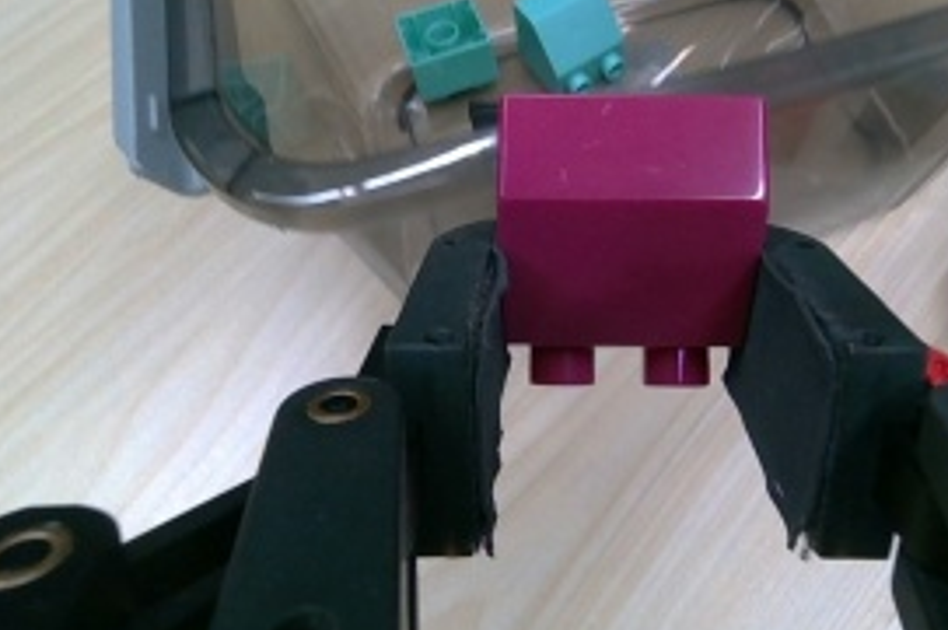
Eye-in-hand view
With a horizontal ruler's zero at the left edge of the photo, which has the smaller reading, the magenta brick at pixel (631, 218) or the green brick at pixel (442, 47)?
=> the green brick
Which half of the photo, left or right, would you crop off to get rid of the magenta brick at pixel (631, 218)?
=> right
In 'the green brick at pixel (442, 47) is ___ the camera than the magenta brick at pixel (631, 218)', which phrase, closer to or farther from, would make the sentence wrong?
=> closer to
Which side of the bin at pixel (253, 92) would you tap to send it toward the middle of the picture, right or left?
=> left
